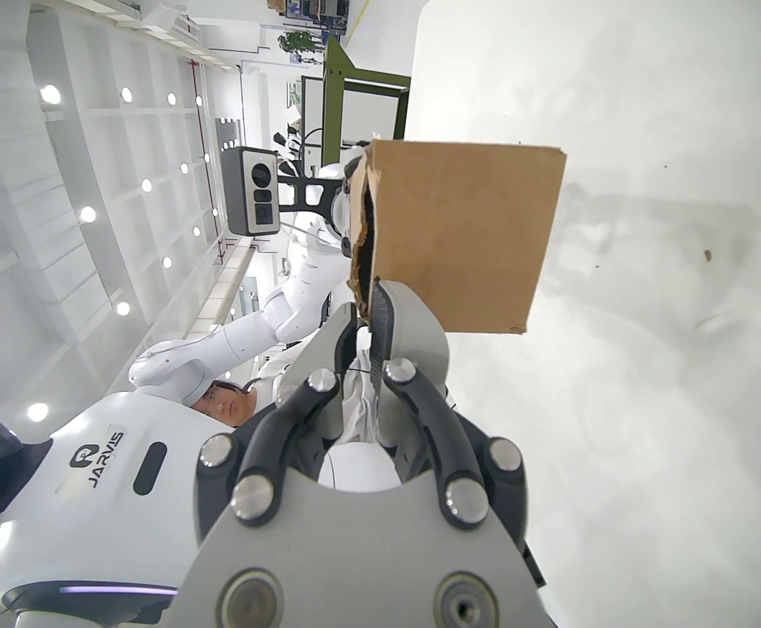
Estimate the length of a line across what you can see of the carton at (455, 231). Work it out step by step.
Physical span ≈ 8.2 cm
Edges: (450, 332), (460, 143)
Apparent span = √((460 − 450)² + (332 − 143)²) = 189 px
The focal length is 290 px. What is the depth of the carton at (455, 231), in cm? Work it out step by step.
Distance from the camera = focal length × physical span / apparent span = 290 × 8.2 / 189 = 12.6 cm
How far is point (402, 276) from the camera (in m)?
0.126
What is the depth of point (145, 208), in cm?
362.8
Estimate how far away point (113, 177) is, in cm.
311.0
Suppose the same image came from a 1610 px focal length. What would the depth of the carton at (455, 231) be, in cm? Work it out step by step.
Distance from the camera = focal length × physical span / apparent span = 1610 × 8.2 / 189 = 69.9 cm
